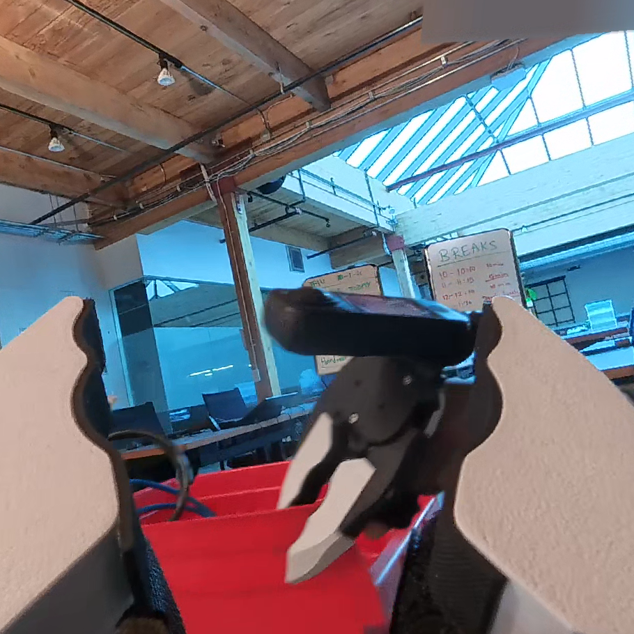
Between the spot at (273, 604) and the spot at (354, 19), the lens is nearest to the spot at (273, 604).
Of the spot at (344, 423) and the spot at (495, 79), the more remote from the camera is the spot at (495, 79).
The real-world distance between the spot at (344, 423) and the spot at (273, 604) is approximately 0.4 feet.
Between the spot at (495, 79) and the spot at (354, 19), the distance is 3.8 feet.
